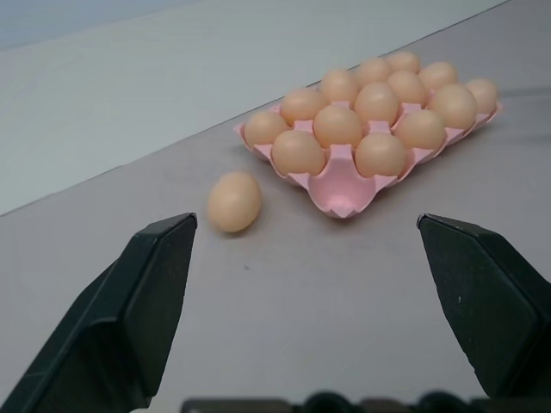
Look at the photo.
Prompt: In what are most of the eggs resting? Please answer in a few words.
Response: In a pink egg carton

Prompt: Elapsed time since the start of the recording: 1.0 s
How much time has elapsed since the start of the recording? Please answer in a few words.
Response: 1.0 s

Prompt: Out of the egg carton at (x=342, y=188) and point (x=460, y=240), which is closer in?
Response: It looks like point (x=460, y=240) is nearer.

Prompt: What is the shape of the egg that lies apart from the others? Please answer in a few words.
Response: Oval

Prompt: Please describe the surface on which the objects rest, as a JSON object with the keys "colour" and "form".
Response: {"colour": "grey", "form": "flat"}

